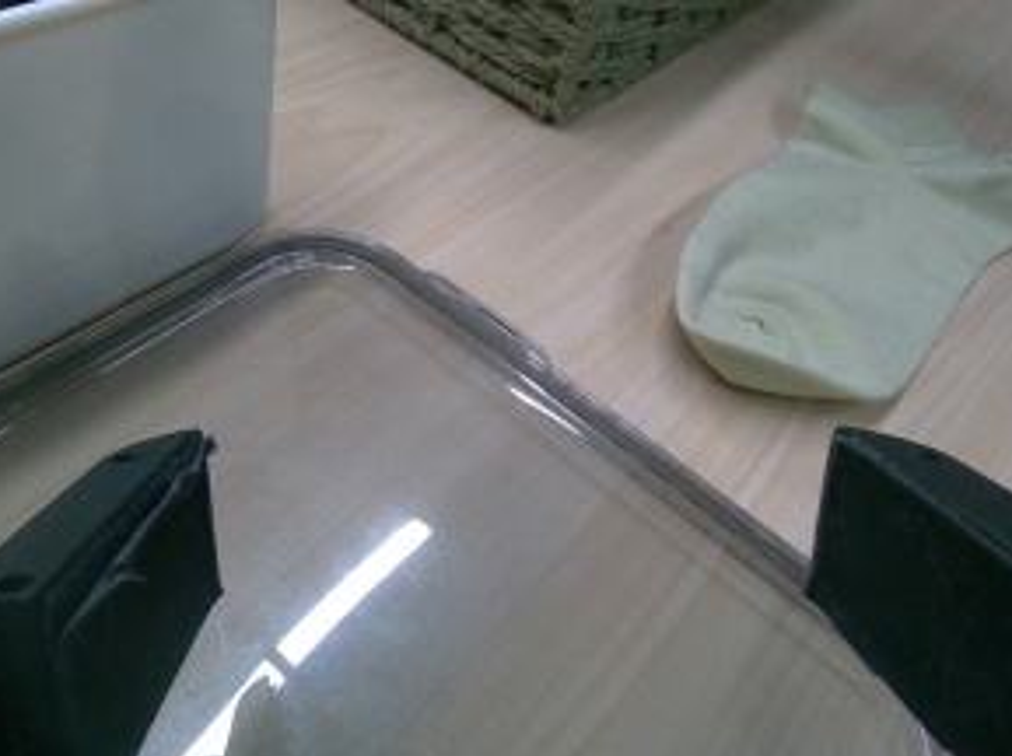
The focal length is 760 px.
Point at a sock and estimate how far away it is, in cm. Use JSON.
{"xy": [845, 239], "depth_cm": 24.4}
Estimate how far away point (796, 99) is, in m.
0.29
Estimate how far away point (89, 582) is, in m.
0.07
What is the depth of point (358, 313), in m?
0.19
